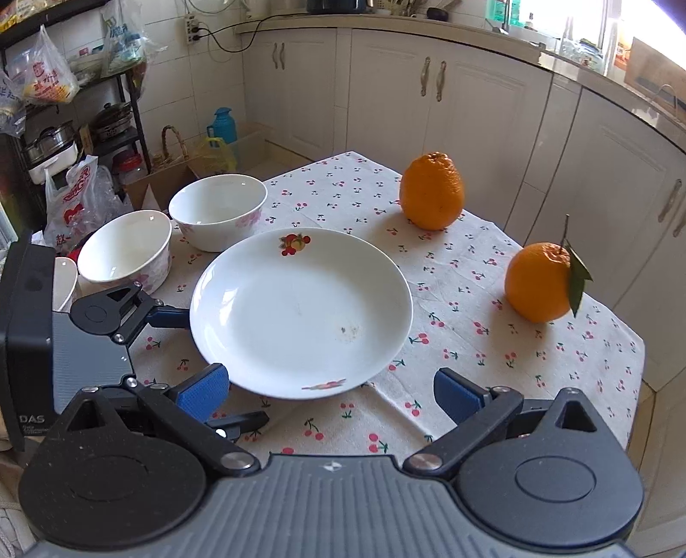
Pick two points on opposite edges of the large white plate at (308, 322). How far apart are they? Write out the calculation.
Physical size ≈ 17.9 cm
Opposite edges: (190, 313), (412, 313)
Size in the image = 412 − 190 = 222 px
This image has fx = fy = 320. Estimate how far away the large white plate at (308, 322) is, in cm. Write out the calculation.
Depth = focal length × physical size ÷ size in the image = 320 × 17.9 ÷ 222 = 25.8 cm
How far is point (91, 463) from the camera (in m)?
0.04
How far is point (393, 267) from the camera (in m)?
0.29
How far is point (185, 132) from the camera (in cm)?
150.9
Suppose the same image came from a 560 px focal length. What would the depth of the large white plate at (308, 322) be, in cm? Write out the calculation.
Depth = focal length × physical size ÷ size in the image = 560 × 17.9 ÷ 222 = 45.2 cm
